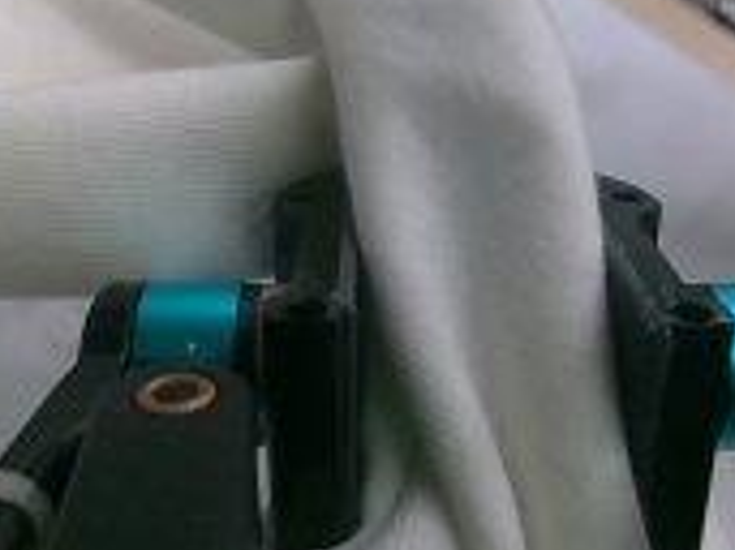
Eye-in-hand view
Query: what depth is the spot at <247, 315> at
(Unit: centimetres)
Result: 8 centimetres
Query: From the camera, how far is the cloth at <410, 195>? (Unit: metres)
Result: 0.09 metres
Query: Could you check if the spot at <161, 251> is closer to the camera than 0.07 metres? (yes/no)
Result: no
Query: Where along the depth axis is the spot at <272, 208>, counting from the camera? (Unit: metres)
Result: 0.10 metres
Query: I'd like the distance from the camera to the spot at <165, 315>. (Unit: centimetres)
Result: 8 centimetres
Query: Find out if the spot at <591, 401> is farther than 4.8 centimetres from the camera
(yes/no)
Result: yes
